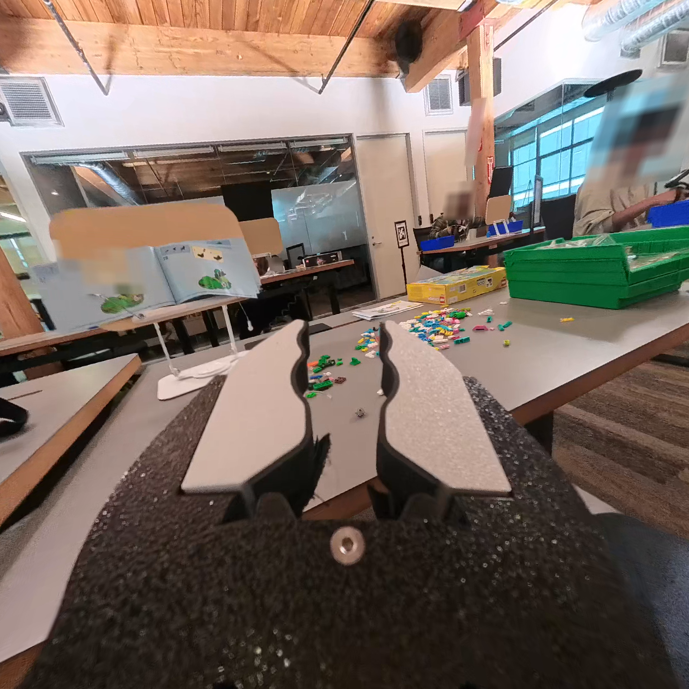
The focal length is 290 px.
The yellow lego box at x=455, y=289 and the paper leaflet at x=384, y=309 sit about 22.5 cm from each other.
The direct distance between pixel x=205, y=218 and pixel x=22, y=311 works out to 260.0 cm.
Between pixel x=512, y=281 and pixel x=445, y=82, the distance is 539.7 cm.
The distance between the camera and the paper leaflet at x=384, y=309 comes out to 95.4 cm.
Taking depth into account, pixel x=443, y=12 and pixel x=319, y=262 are 365.5 cm apart.
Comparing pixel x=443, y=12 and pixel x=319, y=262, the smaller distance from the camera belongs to pixel x=319, y=262.
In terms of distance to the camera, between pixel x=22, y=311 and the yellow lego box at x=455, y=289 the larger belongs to pixel x=22, y=311.
